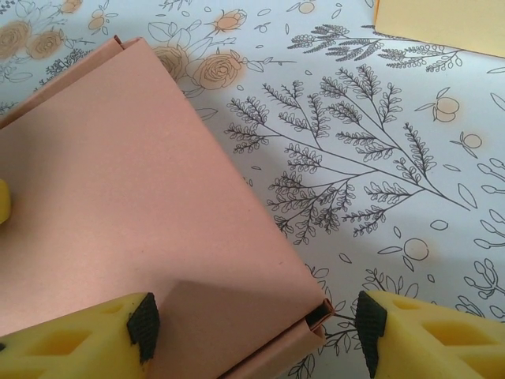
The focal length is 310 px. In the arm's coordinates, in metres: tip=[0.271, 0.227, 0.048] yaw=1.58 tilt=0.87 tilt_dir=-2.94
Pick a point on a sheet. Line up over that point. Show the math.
Sheet: at (374, 163)
Going straight down, the gripper lands at: (258, 306)
Gap right in the image ≈ 0.047 m
Gap up in the image ≈ 0.061 m
Image right, in the arm's axes = (cos(yaw), sin(yaw)) = (cos(1.58), sin(1.58)) = (-0.009, 1.000)
Image up, in the arm's axes = (-sin(yaw), cos(yaw)) = (-1.000, -0.009)
Move = gap right · image right + gap up · image up = 0.047 · (-0.009, 1.000) + 0.061 · (-1.000, -0.009) = (-0.061, 0.046) m
New position = tip + move = (0.271, 0.227) + (-0.061, 0.046) = (0.210, 0.273) m
Distance to move = √((-0.061)² + 0.046²) = 0.076 m
Lined up already (within 0.02 m)? 0.076 ≥ 0.02, so no
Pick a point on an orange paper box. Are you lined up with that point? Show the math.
Orange paper box: at (132, 203)
Going straight down, the gripper lands at: (258, 306)
Gap right in the image ≈ -0.044 m
Gap up in the image ≈ 0.035 m
Image right, in the arm's axes = (cos(yaw), sin(yaw)) = (cos(1.58), sin(1.58)) = (-0.009, 1.000)
Image up, in the arm's axes = (-sin(yaw), cos(yaw)) = (-1.000, -0.009)
Move = gap right · image right + gap up · image up = -0.044 · (-0.009, 1.000) + 0.035 · (-1.000, -0.009) = (-0.035, -0.044) m
New position = tip + move = (0.271, 0.227) + (-0.035, -0.044) = (0.236, 0.183) m
Distance to move = √((-0.035)² + (-0.044)²) = 0.056 m
Lined up (within 0.02 m)? 0.056 ≥ 0.02, so no
